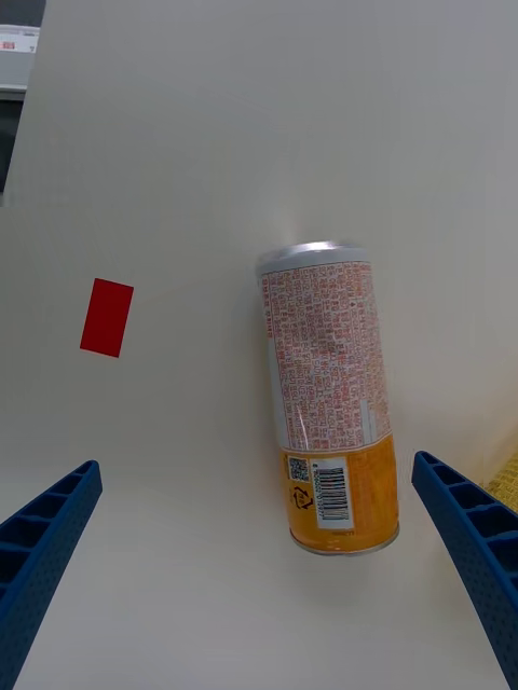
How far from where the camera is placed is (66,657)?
210 mm

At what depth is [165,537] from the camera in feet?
0.708

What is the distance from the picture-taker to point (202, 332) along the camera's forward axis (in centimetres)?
21.5

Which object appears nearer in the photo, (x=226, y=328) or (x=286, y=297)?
(x=286, y=297)

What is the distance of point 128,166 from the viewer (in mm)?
208

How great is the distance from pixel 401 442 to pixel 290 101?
0.193 m

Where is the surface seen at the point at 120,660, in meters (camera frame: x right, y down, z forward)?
(-0.070, 0.161, 0.214)

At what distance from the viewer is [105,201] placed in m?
0.206

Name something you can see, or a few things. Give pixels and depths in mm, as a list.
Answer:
- can (324, 405): 175 mm

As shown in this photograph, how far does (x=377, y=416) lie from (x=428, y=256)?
106 millimetres

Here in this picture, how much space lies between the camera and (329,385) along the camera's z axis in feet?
0.571

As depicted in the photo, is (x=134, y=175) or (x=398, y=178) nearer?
(x=134, y=175)

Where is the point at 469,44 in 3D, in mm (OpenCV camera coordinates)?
(119, -168, 234)

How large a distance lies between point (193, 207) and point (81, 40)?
95 mm

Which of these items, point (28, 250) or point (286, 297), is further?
point (28, 250)

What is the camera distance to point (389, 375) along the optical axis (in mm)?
232

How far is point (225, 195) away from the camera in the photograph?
0.215 m

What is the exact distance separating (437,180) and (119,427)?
21.6 centimetres
